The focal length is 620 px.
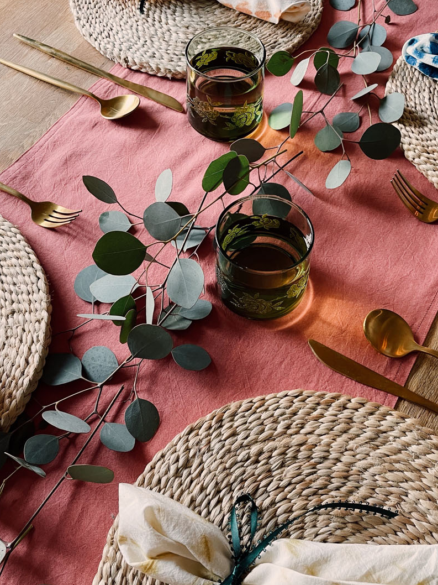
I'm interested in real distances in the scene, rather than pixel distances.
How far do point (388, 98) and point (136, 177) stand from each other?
0.33m

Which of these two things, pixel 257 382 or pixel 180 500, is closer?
pixel 180 500

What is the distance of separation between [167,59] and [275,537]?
2.10ft

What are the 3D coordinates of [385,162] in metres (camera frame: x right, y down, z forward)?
(0.21, -0.16, 0.76)

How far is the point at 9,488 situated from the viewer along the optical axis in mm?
530

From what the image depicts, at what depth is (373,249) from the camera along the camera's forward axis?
2.26 feet

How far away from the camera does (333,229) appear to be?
0.71 m

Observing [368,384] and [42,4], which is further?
[42,4]

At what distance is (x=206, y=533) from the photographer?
0.42 meters

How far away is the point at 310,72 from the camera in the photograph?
0.86m

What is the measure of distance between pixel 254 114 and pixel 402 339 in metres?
0.33

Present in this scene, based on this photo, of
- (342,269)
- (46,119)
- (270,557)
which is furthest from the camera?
(46,119)

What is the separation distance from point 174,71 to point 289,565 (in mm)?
646

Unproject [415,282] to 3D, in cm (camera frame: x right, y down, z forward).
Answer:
(21, -1, 66)

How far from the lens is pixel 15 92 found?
2.75ft

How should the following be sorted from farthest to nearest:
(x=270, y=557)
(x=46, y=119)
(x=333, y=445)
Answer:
(x=46, y=119) > (x=333, y=445) > (x=270, y=557)

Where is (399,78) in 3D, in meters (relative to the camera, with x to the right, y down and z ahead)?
(0.24, -0.28, 0.81)

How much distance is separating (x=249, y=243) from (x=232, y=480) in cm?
24

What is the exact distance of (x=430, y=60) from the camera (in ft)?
2.59

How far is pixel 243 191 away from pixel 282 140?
0.35 ft

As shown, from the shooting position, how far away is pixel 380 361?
1.98 feet

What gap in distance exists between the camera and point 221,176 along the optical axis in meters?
0.63

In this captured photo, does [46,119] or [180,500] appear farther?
[46,119]
